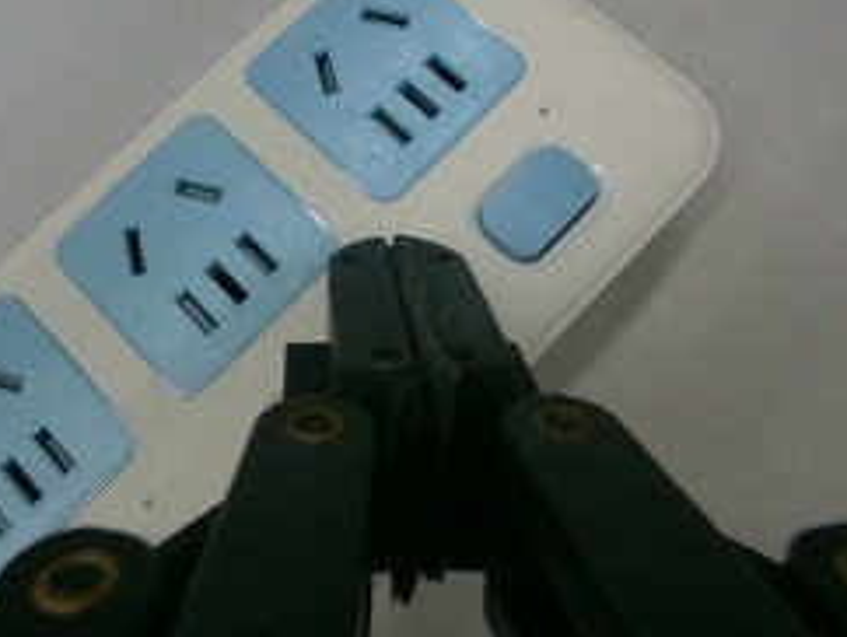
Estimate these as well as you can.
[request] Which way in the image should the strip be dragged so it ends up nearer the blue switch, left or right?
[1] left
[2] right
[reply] [2]
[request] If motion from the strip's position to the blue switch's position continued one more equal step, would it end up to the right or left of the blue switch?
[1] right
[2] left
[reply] [1]
